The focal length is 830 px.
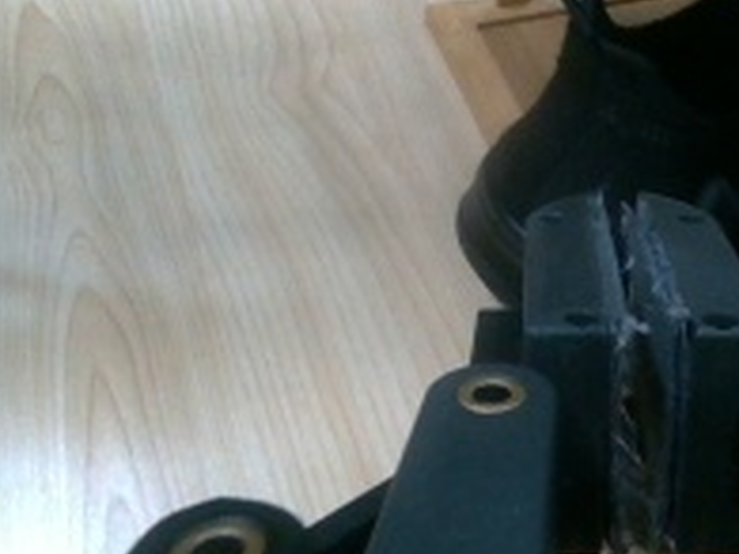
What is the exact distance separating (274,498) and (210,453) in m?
0.029

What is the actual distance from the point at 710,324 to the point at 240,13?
1.313 feet

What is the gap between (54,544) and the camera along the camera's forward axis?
295mm

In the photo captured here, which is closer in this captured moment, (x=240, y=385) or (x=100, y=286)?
(x=240, y=385)

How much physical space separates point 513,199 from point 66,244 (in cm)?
18.6

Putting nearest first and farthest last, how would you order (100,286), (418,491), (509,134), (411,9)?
(418,491), (509,134), (100,286), (411,9)

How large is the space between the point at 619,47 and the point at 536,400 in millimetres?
187

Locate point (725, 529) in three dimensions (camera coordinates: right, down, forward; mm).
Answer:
(35, 25, 78)

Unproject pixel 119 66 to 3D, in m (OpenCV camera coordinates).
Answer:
(-0.117, -0.101, 0.419)

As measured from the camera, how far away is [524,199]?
282 mm

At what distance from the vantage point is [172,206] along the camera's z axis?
0.370m

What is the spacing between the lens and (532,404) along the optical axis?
72mm

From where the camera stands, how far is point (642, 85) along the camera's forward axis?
230 millimetres

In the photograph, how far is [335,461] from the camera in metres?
0.302

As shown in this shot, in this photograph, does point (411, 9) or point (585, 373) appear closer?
point (585, 373)

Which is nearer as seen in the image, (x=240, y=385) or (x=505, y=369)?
(x=505, y=369)

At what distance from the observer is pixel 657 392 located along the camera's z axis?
0.259 ft

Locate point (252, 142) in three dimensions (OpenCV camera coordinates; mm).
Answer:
(-51, -61, 388)

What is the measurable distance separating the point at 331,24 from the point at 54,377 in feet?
0.709

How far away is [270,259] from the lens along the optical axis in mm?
351

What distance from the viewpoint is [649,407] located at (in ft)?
0.265

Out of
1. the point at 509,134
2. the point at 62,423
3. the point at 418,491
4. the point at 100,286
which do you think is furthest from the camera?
the point at 100,286

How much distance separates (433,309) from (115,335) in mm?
120
